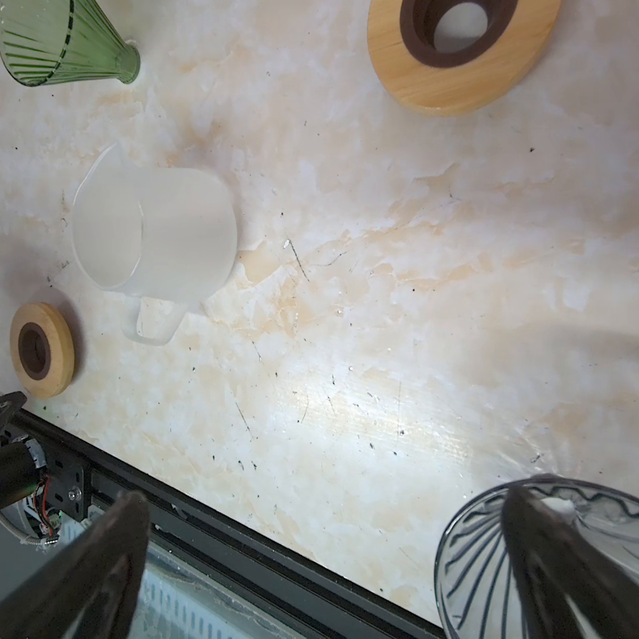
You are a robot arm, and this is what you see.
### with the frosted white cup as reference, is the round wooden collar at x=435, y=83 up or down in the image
up

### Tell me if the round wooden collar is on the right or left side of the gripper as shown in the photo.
right

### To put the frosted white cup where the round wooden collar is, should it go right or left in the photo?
right

